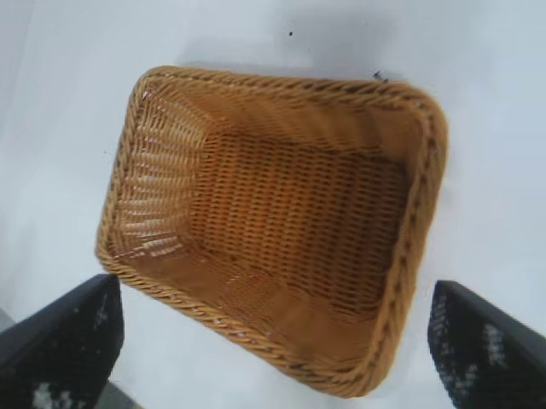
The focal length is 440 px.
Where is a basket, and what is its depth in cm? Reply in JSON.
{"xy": [270, 206], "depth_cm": 39.1}
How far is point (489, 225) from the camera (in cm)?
30.3
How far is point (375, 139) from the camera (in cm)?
31.1
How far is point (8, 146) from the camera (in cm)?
64.7
